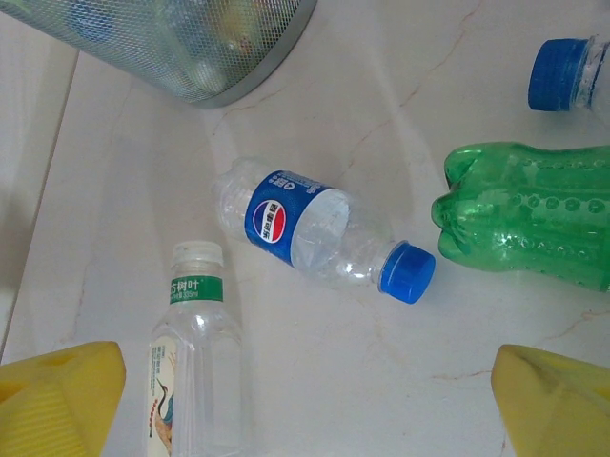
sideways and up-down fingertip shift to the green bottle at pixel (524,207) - right by 8.8 centimeters, up by 1.2 centimeters
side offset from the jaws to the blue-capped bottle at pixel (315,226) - right by 0.4 centimeters
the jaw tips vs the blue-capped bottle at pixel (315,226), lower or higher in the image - lower
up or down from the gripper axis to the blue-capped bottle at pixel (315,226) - down
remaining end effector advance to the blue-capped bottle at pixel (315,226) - 12.1 centimeters
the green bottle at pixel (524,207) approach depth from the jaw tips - 7.2 centimeters
